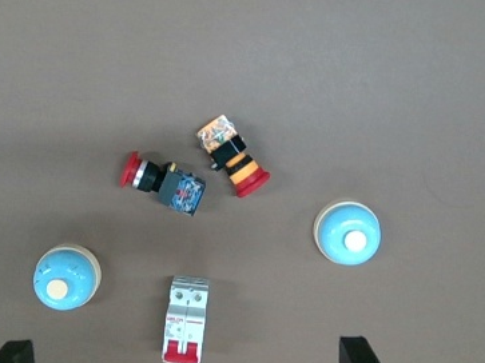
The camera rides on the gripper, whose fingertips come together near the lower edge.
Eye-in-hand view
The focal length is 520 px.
The separation between the fingertips and the white breaker measures 330 mm.
